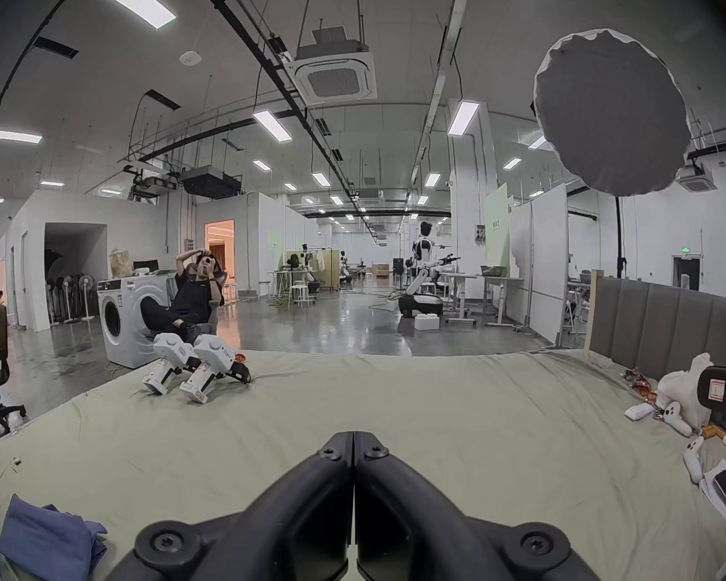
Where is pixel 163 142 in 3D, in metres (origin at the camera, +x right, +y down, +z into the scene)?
(-4.893, -3.908, 4.784)

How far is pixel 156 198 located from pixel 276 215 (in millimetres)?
3660

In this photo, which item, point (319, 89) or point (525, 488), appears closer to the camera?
point (525, 488)

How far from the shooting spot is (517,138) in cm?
544.0

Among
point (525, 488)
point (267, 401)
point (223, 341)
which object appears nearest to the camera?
point (525, 488)

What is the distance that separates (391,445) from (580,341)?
3617mm

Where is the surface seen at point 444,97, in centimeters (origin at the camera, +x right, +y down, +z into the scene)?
(181.9, -431.8, 476.0)

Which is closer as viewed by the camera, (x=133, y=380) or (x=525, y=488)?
(x=525, y=488)

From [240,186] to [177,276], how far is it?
18.977 ft

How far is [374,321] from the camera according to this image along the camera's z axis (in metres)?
3.993

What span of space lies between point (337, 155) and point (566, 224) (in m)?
6.351

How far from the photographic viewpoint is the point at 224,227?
671.6cm

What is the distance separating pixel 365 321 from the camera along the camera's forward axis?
4.003 m

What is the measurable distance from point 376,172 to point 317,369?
7680 mm

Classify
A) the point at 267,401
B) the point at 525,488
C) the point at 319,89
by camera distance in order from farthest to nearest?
the point at 319,89 → the point at 267,401 → the point at 525,488

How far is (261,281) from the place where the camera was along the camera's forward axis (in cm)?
658.2

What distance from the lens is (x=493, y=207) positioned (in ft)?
13.160

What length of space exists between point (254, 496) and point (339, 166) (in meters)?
8.165

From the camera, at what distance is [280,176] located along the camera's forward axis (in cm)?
720.6

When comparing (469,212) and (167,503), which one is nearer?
(167,503)

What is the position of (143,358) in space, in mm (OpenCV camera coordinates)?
(-2057, 585, 1867)

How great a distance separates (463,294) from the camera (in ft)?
13.123

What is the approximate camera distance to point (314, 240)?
7.320 metres
